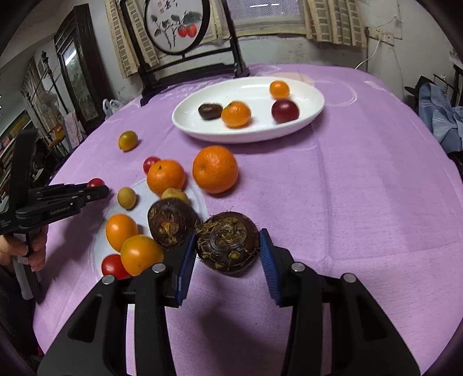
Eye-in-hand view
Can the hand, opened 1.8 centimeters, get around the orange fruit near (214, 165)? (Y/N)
N
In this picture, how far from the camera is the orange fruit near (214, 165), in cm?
Maybe 15.5 centimeters.
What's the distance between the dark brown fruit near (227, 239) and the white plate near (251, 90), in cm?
Roughly 33.9 centimeters.
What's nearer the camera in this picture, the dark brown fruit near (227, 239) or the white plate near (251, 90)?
Going with the dark brown fruit.
